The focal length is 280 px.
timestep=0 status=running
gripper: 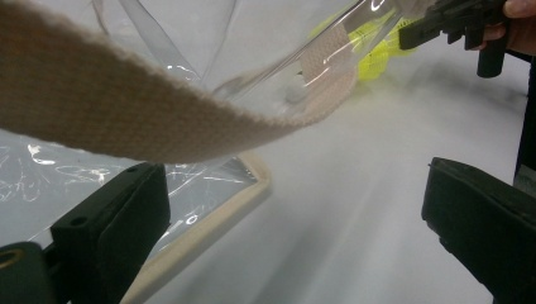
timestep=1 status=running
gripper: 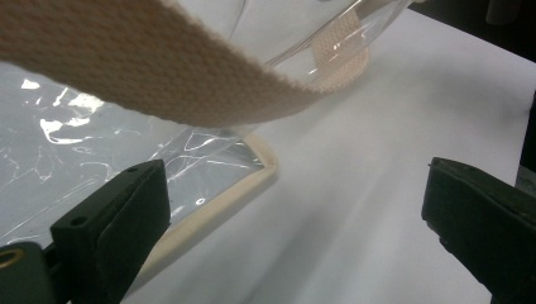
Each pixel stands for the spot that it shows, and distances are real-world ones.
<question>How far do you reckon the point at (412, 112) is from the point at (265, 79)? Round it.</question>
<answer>around 11 inches</answer>
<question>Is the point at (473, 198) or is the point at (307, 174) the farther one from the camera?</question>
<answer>the point at (307, 174)</answer>
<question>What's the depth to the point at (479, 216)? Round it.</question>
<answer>around 3 inches</answer>
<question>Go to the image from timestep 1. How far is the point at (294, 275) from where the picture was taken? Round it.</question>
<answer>around 6 inches</answer>
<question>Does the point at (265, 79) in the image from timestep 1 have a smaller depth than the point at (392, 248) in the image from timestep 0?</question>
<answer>yes</answer>
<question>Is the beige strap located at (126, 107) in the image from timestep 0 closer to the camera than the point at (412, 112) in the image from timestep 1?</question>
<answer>yes</answer>
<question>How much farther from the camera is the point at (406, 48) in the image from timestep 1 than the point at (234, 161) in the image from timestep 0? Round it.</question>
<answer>8 inches</answer>
